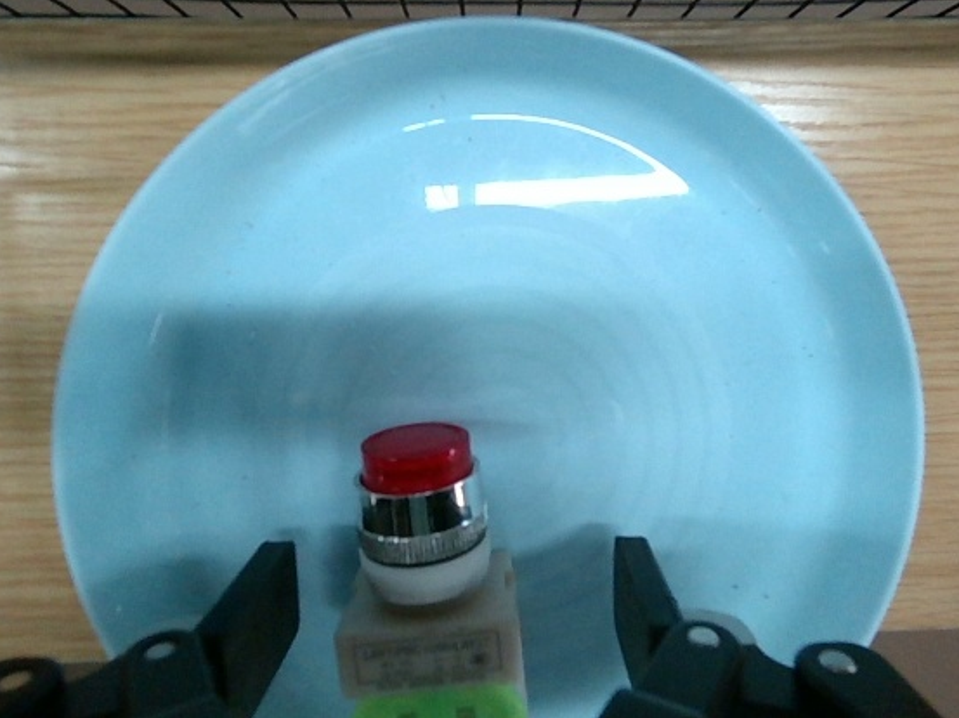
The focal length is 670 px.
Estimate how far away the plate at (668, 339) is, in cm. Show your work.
Physical size ≈ 18.7 cm
Edge pixels: (59, 368), (918, 368)
Size in pixels = 918 - 59 = 859 px
Depth = focal length · physical size / size in pixels = 670 · 18.7 / 859 = 14.6 cm
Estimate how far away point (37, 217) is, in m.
0.155
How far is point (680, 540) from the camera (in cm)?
16.7
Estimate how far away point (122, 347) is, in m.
0.144
